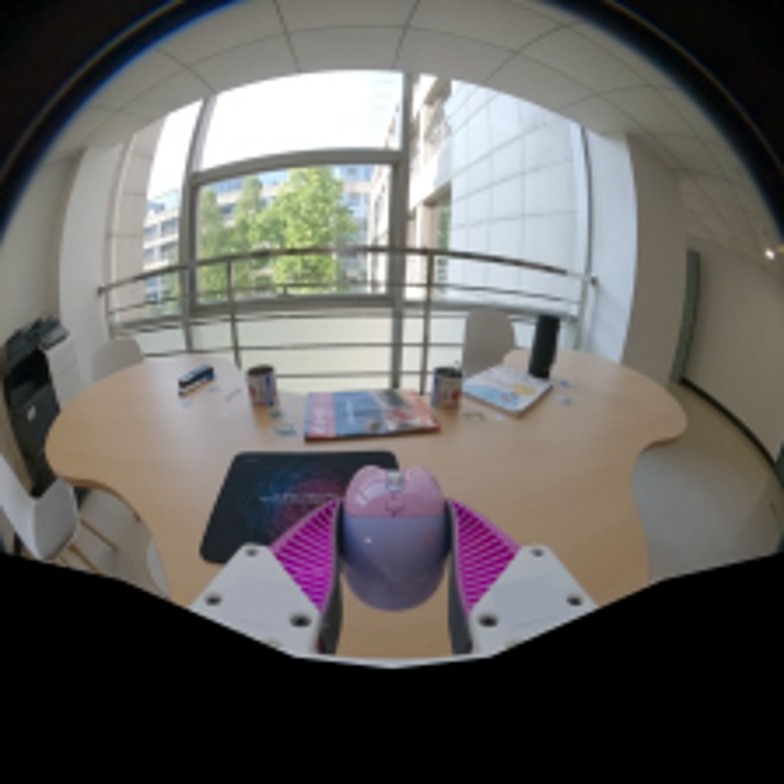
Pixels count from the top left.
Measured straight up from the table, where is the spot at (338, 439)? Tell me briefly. Its height is 0.0cm.
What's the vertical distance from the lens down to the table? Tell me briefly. The camera is at 33.7cm.
